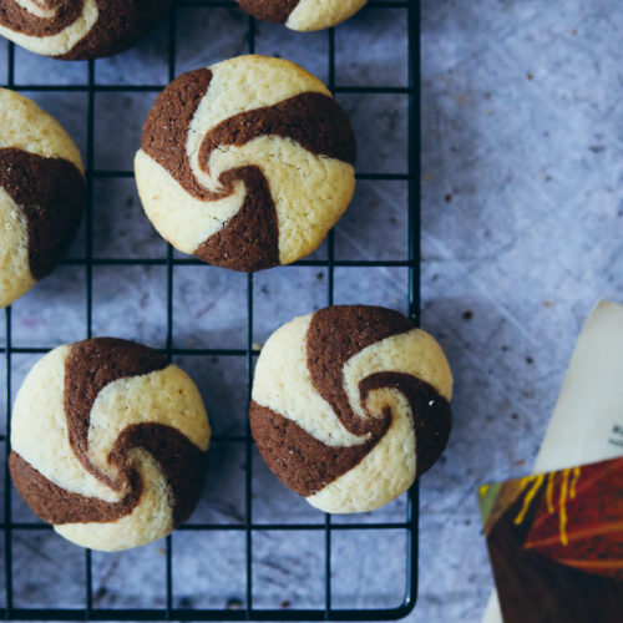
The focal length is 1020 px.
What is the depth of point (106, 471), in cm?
28.2
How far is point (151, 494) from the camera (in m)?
0.285
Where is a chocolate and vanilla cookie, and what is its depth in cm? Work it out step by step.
Pixel: (247, 163)
Edge pixels: (140, 188), (354, 141)
Apparent span = √((354 - 140)² + (188 - 141)²) = 219 px
True span ≈ 6.1 cm
Depth = focal length · true span / apparent span = 1020 · 6.1 / 219 = 28.4 cm
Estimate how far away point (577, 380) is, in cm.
31.9
